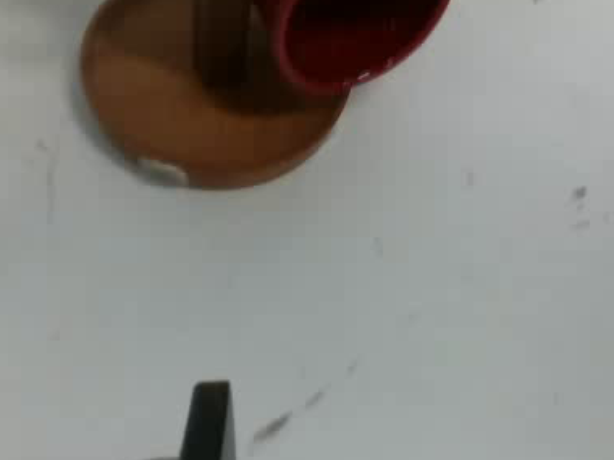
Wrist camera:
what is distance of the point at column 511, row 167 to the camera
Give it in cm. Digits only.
54.5

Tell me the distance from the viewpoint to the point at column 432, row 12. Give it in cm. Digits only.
49.1

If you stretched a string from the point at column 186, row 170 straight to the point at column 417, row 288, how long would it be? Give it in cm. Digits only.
13.2

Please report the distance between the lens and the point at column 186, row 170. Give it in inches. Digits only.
19.6

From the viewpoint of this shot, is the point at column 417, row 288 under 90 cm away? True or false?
True

